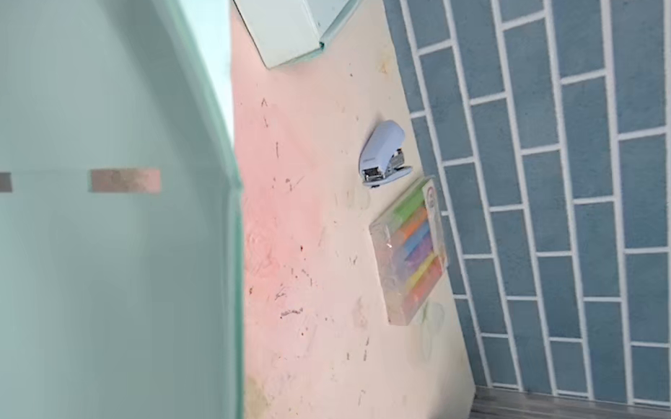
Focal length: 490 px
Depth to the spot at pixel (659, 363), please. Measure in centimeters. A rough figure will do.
67
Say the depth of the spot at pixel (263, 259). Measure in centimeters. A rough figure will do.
33
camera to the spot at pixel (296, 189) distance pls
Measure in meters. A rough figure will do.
0.37
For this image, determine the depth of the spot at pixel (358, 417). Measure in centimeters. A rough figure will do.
43
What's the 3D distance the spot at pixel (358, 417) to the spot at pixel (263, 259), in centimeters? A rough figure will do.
19
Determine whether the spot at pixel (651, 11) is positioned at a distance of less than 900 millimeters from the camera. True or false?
true
